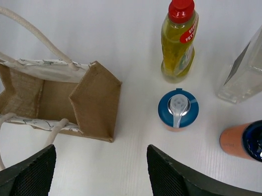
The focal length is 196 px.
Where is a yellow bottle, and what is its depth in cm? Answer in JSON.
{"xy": [177, 42], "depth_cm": 26.9}
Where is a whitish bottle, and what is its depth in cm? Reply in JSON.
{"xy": [244, 75], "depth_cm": 25.0}
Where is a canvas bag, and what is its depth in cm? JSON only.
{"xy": [95, 104], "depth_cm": 38.0}
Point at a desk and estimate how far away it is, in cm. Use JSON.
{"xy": [130, 169], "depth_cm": 42.3}
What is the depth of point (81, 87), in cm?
31.7
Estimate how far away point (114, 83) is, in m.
0.41
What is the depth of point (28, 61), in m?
0.36
